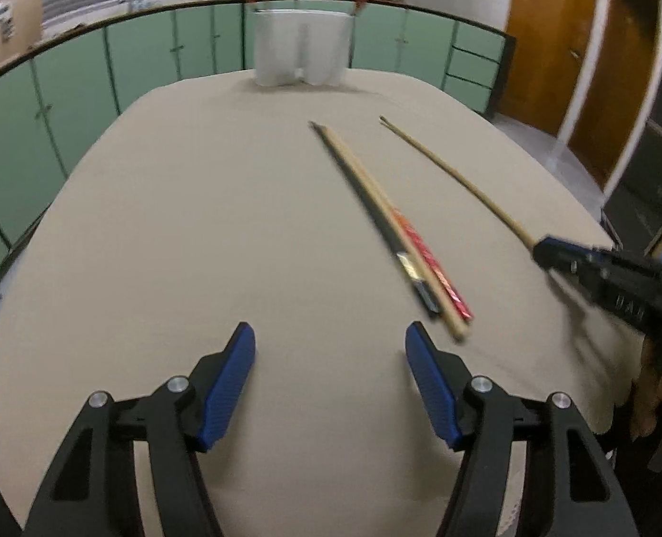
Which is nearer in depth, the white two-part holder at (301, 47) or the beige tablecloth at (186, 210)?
the beige tablecloth
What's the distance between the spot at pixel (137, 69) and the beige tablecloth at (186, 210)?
approximately 162.1 cm
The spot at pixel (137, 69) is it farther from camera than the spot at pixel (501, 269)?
yes
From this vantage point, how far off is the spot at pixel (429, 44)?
approximately 156.0 cm
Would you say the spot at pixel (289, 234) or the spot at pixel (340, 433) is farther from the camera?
the spot at pixel (289, 234)
